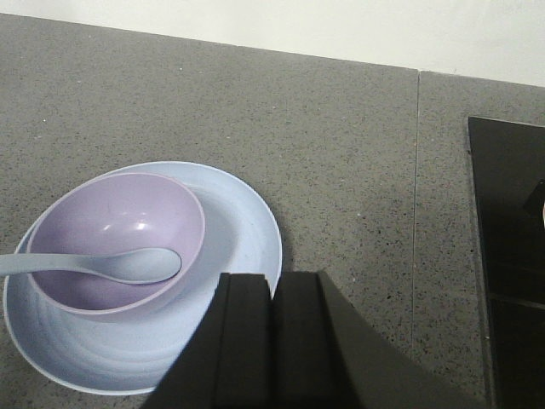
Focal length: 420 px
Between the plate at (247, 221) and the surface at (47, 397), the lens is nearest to the surface at (47, 397).
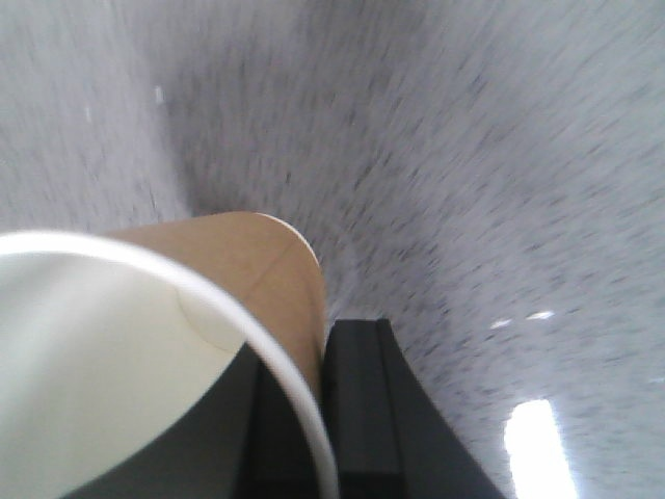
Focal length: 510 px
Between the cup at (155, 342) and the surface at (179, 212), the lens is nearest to the cup at (155, 342).
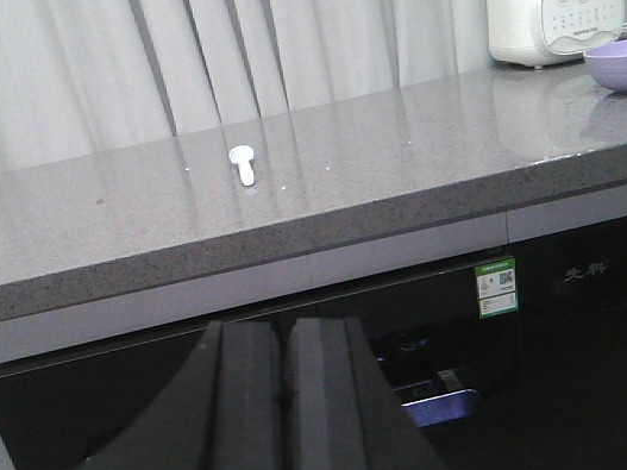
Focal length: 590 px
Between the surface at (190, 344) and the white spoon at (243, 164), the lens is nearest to the surface at (190, 344).
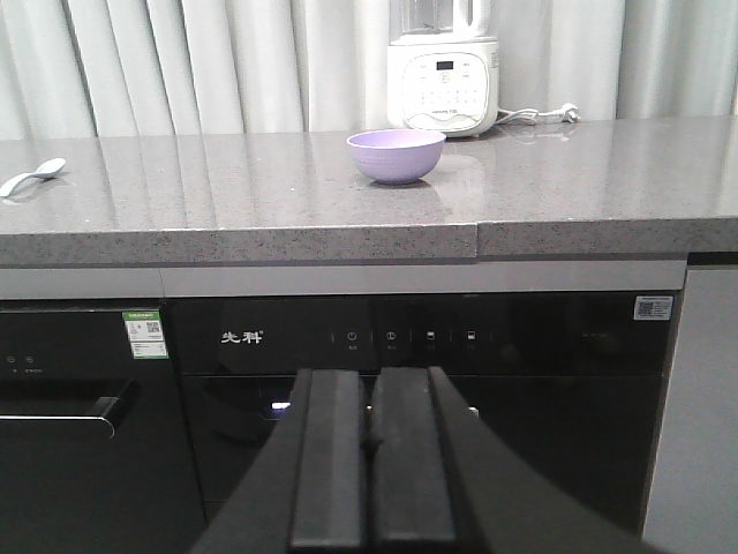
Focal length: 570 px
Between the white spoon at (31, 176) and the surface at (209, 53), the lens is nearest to the white spoon at (31, 176).
